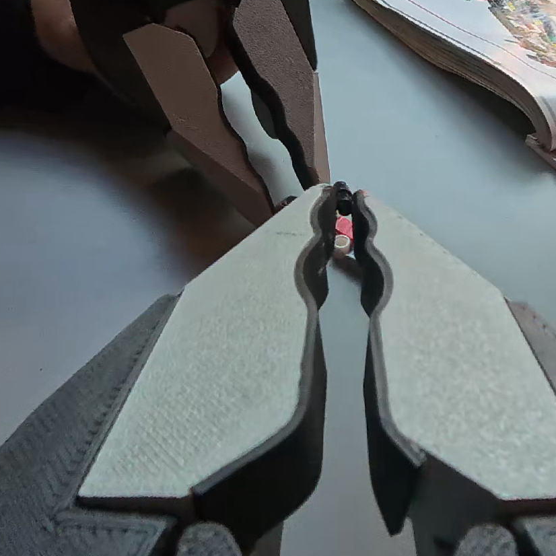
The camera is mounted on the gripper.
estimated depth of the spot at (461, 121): 12 inches
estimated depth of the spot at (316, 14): 15 inches
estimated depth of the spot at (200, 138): 9 inches
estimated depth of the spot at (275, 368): 3 inches
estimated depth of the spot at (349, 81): 13 inches
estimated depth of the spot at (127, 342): 4 inches
